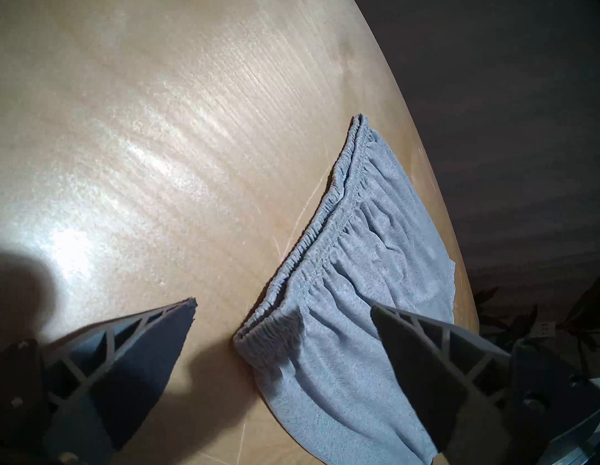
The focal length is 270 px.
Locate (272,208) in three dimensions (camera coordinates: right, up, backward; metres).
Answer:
(-0.016, 0.015, -0.166)

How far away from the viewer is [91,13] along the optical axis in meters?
0.090

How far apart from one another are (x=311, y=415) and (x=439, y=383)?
122mm

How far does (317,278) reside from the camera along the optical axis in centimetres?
18.1

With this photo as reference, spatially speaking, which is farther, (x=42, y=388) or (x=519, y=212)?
(x=519, y=212)

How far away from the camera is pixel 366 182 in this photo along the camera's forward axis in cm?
26.4

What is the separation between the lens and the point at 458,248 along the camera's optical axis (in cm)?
64.6

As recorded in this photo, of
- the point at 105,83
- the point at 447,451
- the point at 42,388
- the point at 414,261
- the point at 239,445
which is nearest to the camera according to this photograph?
the point at 42,388

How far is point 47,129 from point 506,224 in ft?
4.919

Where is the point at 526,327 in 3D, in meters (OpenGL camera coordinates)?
(1.103, -0.454, -1.155)

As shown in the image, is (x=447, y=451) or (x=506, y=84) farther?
(x=506, y=84)

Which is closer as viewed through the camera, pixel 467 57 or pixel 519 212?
pixel 467 57

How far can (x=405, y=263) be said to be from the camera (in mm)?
305

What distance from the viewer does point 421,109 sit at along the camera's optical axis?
96.0cm

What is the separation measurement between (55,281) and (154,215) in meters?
0.045

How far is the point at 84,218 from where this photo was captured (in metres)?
0.087

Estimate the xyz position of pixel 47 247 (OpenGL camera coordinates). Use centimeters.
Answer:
(-8.6, -0.5, -7.6)

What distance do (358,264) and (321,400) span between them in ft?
0.352

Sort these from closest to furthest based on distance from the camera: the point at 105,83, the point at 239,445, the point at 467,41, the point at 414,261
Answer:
the point at 105,83
the point at 239,445
the point at 414,261
the point at 467,41

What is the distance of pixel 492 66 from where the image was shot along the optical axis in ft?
2.513

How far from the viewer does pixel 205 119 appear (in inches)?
5.36

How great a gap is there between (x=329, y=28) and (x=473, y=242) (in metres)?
1.345

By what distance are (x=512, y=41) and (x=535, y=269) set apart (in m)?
1.129
